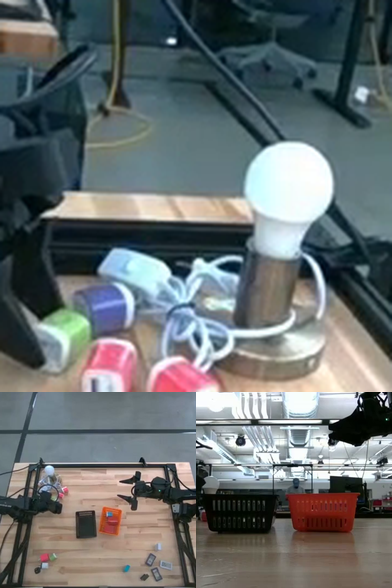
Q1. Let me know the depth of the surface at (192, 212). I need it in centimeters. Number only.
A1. 82.6

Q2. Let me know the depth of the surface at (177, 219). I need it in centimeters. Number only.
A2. 80.3

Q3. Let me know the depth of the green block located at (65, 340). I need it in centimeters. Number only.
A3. 51.5

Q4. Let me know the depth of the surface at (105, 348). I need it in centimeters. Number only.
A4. 50.1

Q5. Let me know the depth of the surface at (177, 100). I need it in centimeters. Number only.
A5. 462.2

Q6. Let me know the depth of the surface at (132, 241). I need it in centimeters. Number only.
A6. 71.9

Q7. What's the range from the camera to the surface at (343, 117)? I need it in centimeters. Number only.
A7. 493.4

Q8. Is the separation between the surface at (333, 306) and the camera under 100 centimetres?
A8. yes

